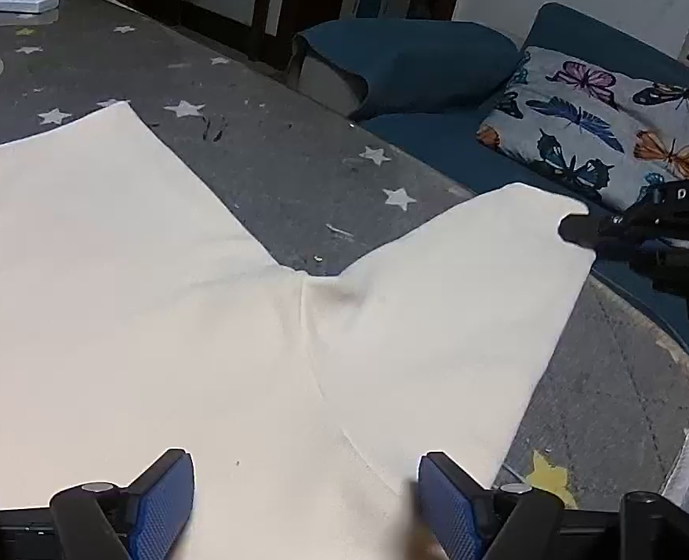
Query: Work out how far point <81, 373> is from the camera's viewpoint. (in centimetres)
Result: Point <81, 373> is at a depth of 18.7cm.
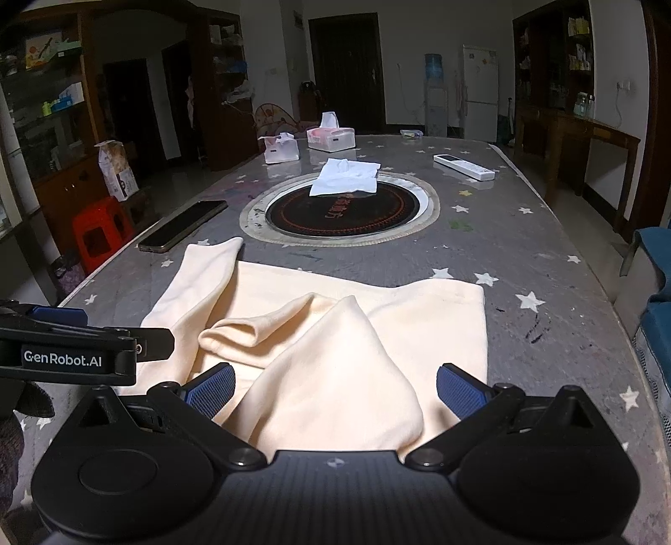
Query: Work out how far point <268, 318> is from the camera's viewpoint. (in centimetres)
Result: Point <268, 318> is at a depth of 21.7cm.
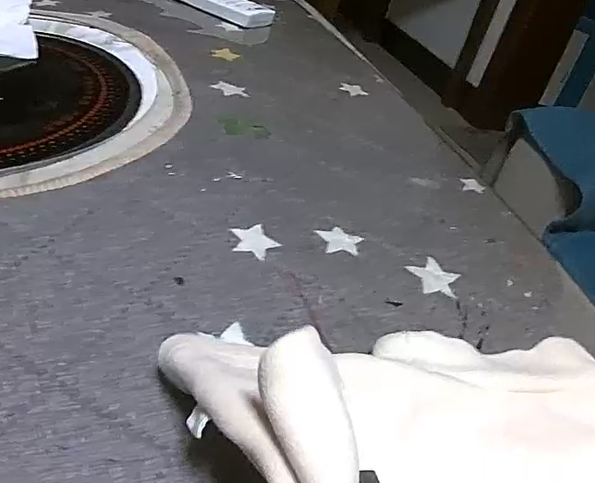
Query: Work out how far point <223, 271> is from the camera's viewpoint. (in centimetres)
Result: Point <223, 271> is at a depth of 27.0cm.
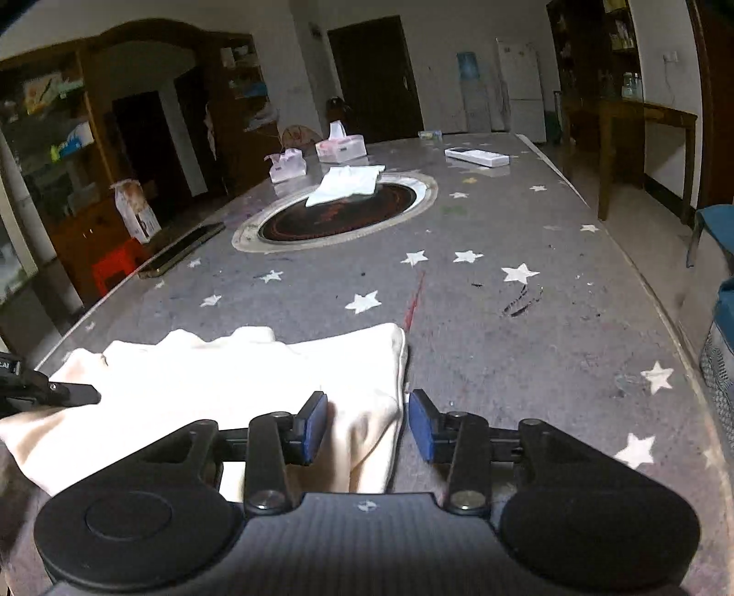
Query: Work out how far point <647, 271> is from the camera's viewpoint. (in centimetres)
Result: Point <647, 271> is at a depth of 125.2cm.
